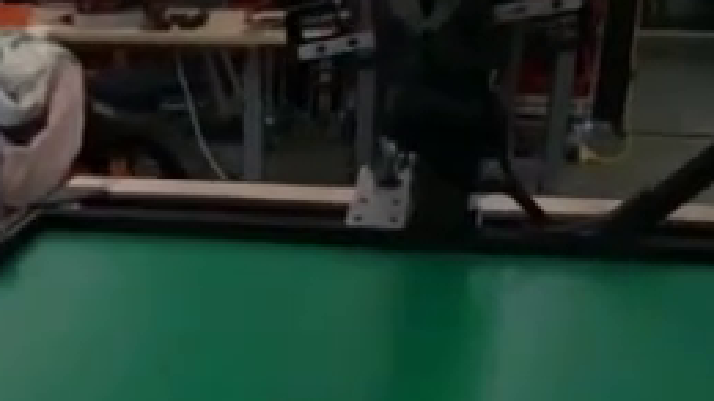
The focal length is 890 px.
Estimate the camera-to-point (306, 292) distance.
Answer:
681 mm
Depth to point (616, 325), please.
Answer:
635 mm
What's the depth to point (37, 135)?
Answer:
1880 mm
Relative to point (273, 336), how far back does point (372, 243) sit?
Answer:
175 mm
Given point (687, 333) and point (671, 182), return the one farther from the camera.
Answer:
point (671, 182)
